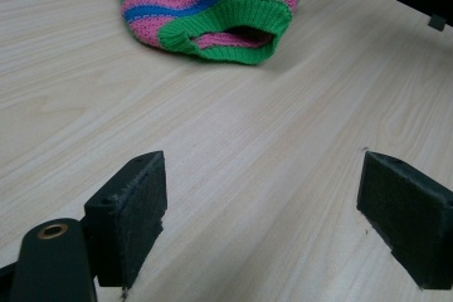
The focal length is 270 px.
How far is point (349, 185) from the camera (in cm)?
17.4
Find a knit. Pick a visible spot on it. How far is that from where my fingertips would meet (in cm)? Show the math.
Where the fingertips would meet: pixel (262, 169), depth: about 11.4 cm
Knit: pixel (215, 29), depth: about 23.5 cm
Forward = object depth - fingertip depth = 23.5 - 11.4 = 12.1 cm
Right of the fingertips: about -3.0 cm
Down from the fingertips: about -11.2 cm
Distance = sqrt(forward^2 + right^2 + down^2) = sqrt(12.1^2 + (-3.0)^2 + (-11.2)^2) = 16.8 cm
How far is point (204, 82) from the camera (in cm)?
20.4
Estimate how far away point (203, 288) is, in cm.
12.1
